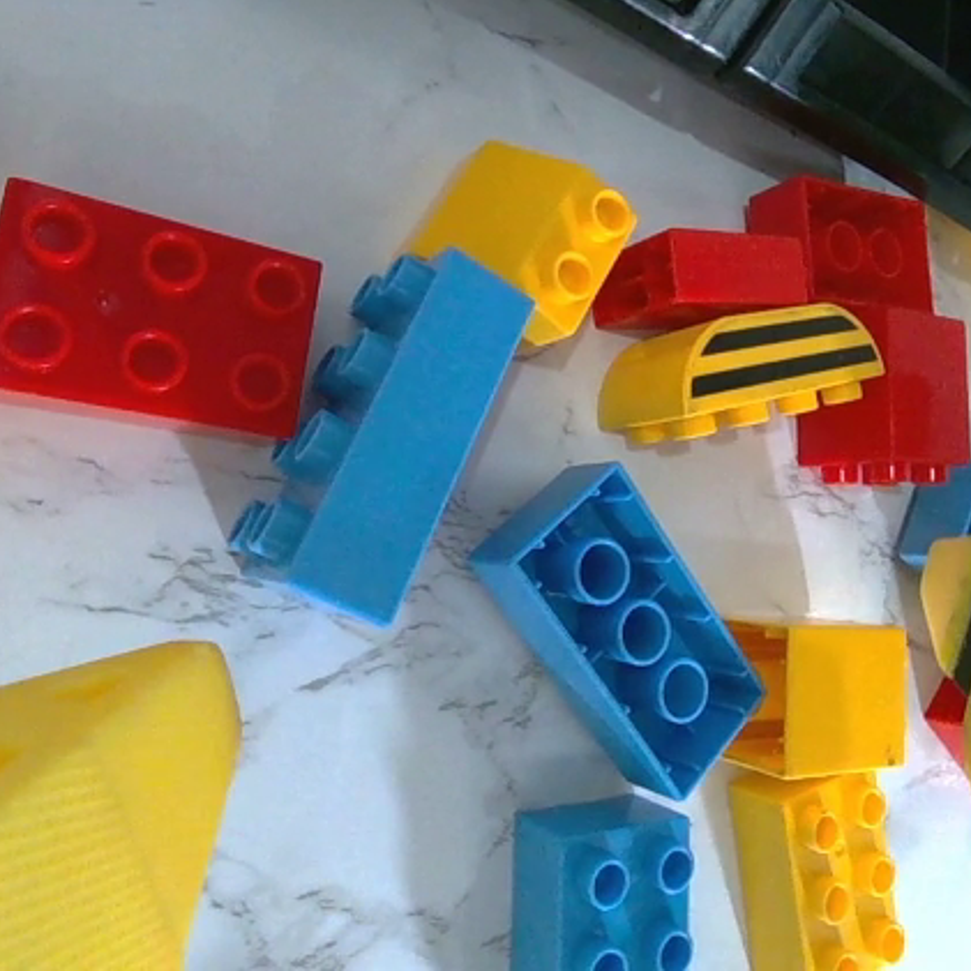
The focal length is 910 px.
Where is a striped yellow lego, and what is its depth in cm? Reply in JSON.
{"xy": [699, 381], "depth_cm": 18.6}
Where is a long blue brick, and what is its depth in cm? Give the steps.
Location: (603, 868)
Endpoints: (515, 883), (688, 883)
Apparent size = 688 - 515 = 173 px
Actual size ~ 3.5 cm
Distance from the camera = focal length * actual size / apparent size = 910 * 3.5 / 173 = 18.4 cm
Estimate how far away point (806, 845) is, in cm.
20.1
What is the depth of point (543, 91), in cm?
21.0
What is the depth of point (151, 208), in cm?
16.0
